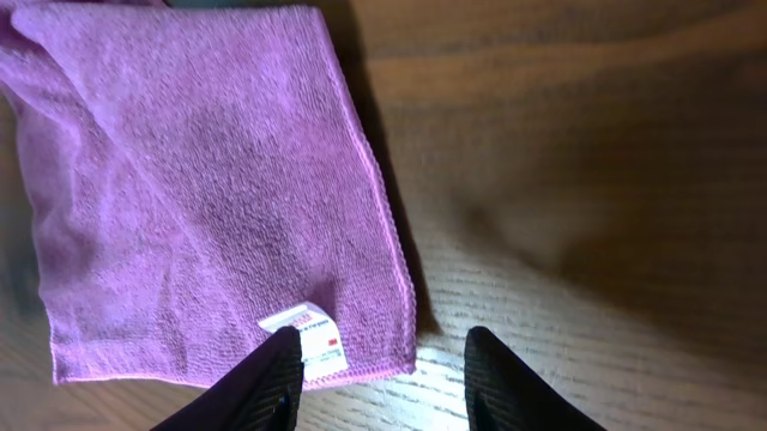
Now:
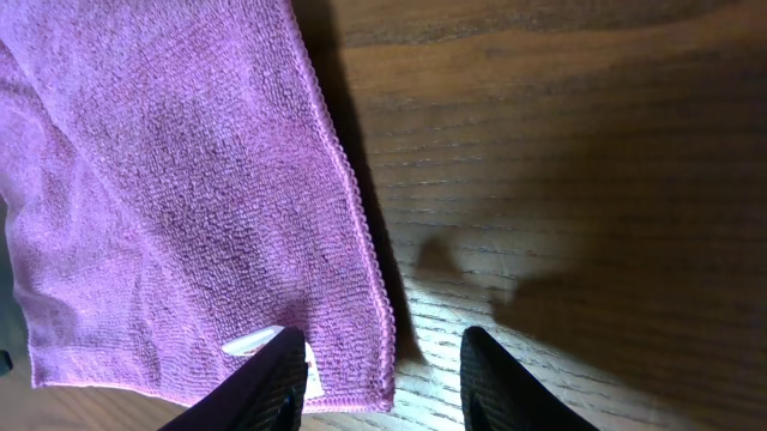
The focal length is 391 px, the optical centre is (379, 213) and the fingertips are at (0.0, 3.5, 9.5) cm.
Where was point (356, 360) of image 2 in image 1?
[379, 334]
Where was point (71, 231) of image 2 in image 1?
[99, 230]
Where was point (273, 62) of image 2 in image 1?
[309, 71]
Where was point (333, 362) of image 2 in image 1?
[357, 337]
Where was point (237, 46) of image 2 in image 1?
[277, 57]
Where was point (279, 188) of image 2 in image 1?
[309, 182]
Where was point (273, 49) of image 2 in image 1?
[309, 59]
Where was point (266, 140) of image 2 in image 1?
[299, 139]
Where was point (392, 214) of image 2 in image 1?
[412, 203]
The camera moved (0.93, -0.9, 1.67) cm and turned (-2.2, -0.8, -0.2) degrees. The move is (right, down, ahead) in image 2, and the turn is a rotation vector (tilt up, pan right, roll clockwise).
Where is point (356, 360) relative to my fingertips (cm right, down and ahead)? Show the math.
In image 1: (379, 334)
Lens distortion: small
With the camera's turn undone = (379, 334) rotated by (2.2, 0.8, 0.2) degrees = (384, 318)
Shift in y = 318 - 360 = -42 px
Pixels from centre = 318 - 213 = 105 px
Depth = (focal length × move down - pixels from centre × move ahead) / shift = (391 × (-0.9) - 105 × 1.67) / (-42) = (-351.9 - 175.35) / (-42) = -527.25 / (-42) = 12.6 cm
Right of the camera = (x - centre x) × depth / focal length = (356 - 379) × 12.6 / 391 = -0.7 cm
Down from the camera = (y - centre y) × depth / focal length = (360 - 213) × 12.6 / 391 = 4.7 cm
From the fingertips = (right, down, depth) - fingertips = (-0.7, 4.7, 12.6) - (0.0, 3.5, 9.5) = (-0.7, 1.2, 3.1) cm
Between the fingers? no
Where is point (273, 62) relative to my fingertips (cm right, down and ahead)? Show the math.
In image 1: (309, 71)
Lens distortion: small
With the camera's turn undone = (309, 71) rotated by (2.2, 0.8, 0.2) degrees = (314, 54)
Shift in x = 314 - 273 = 41 px
Pixels from centre = 314 - 379 = -65 px
Depth = (focal length × move right - pixels from centre × move ahead) / shift = (391 × 0.93 - (-65) × 1.67) / 41 = (363.63 - (-108.55)) / 41 = 472.18 / 41 = 11.5 cm
Right of the camera = (x - centre x) × depth / focal length = (273 - 379) × 11.5 / 391 = -3.1 cm
Down from the camera = (y - centre y) × depth / focal length = (62 - 213) × 11.5 / 391 = -4.4 cm
From the fingertips = (right, down, depth) - fingertips = (-3.1, -4.4, 11.5) - (0.0, 3.5, 9.5) = (-3.1, -7.9, 2.0) cm
Between the fingers? no
